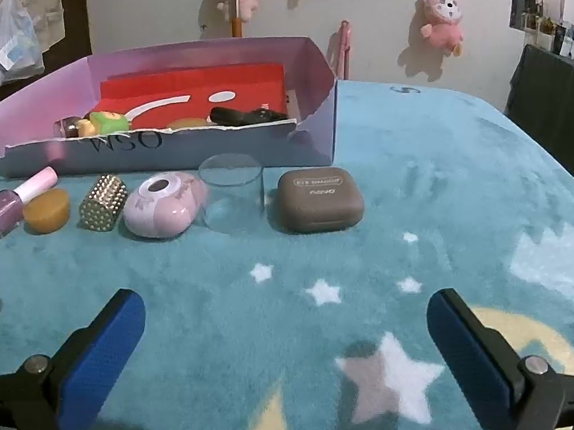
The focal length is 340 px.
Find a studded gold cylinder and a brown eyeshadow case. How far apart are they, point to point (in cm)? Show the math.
Studded gold cylinder: at (104, 203), depth: about 19.1 cm
Brown eyeshadow case: at (320, 200), depth: about 19.6 cm
Difference across the image: about 13.1 cm
Depth difference = 19.6 - 19.1 = 0.5 cm
Total distance = sqrt(difference across the image^2 + depth difference^2) = sqrt(13.1^2 + 0.5^2) = 13.1 cm
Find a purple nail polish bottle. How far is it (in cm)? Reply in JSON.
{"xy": [4, 205], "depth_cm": 19.1}
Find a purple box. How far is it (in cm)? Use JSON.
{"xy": [318, 140], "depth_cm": 24.8}
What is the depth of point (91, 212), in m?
0.192
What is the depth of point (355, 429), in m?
0.103
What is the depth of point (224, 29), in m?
1.197
